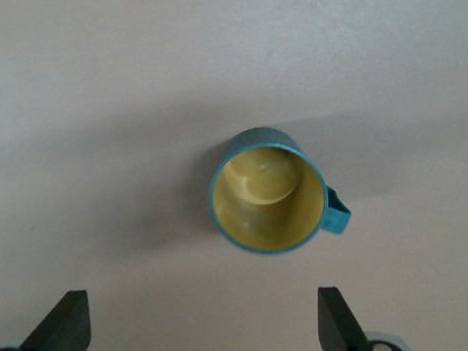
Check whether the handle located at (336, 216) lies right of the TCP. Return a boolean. True
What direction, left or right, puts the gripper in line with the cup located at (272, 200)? right
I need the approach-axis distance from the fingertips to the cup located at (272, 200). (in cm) 20.1
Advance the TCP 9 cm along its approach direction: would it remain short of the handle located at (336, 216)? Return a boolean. True
